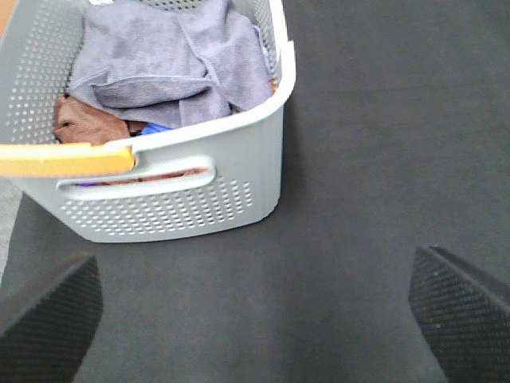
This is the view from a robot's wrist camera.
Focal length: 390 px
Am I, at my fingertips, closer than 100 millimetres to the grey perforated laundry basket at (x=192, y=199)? no
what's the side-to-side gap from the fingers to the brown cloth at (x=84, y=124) left: 185 millimetres
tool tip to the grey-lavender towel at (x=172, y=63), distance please 420 millimetres
